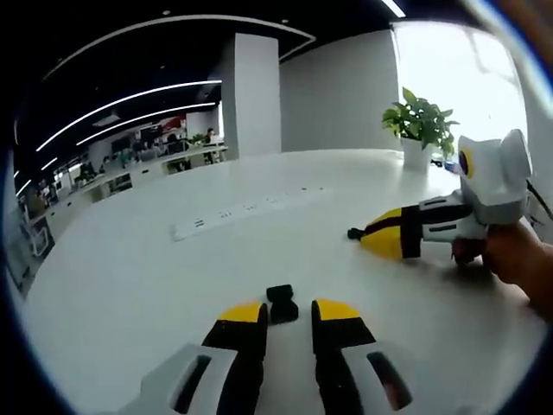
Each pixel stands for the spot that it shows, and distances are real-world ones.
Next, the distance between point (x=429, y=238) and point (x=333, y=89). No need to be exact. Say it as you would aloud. Two hundred ninety centimetres.
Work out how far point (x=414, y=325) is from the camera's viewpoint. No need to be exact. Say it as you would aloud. Nine centimetres.
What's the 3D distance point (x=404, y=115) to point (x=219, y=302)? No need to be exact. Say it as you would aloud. Eighty-eight centimetres.
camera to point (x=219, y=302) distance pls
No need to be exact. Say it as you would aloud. Thirteen centimetres.
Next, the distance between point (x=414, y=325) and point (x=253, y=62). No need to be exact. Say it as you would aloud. Three hundred thirty-one centimetres.
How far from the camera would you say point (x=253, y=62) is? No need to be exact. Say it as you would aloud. Two hundred twelve centimetres.
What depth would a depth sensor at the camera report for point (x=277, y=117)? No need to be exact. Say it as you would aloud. Two hundred sixty-nine centimetres.
